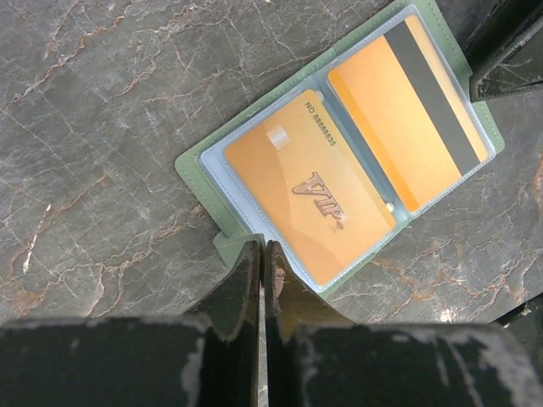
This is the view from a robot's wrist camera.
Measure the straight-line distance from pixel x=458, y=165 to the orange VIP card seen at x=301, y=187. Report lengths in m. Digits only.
0.089
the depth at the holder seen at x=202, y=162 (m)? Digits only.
0.175
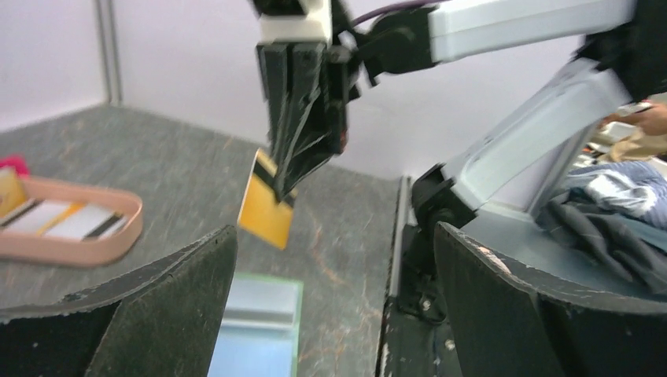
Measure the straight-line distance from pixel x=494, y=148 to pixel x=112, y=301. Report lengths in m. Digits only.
0.402
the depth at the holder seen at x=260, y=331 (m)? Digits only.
0.354
